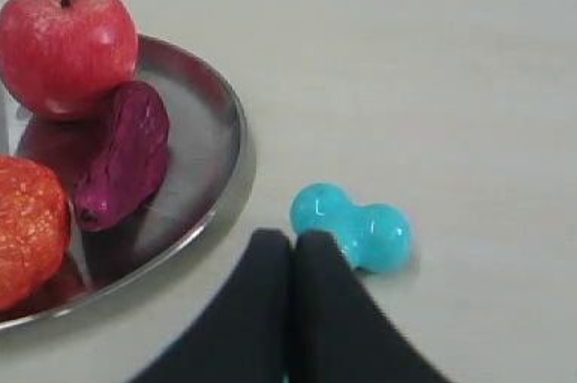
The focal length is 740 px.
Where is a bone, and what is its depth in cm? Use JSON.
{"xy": [352, 226], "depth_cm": 34.6}
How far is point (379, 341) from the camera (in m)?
0.08
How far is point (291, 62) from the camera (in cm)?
50.0
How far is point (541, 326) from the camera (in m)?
0.32
